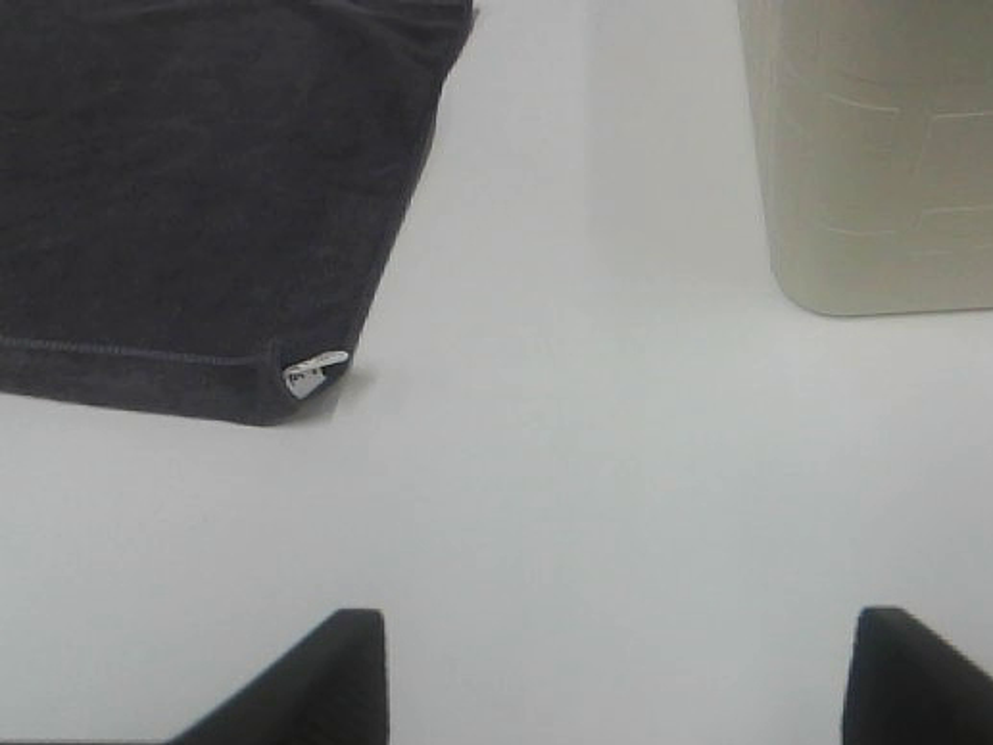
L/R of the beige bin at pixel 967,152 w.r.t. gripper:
right
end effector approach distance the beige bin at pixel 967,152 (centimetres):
25.9
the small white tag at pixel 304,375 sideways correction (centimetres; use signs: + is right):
-13.7
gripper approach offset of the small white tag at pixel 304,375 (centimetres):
32.6
